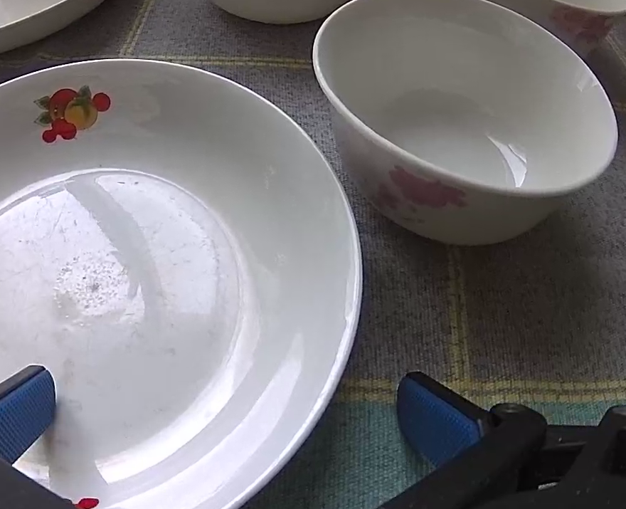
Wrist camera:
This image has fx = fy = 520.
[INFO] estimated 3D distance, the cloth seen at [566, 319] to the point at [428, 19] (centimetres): 13.0
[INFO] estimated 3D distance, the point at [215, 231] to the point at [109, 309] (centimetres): 4.5
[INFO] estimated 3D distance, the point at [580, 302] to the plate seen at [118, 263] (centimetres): 17.0
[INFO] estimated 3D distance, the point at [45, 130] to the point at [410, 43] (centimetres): 15.5
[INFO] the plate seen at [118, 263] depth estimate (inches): 6.8
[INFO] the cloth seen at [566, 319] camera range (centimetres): 18.0
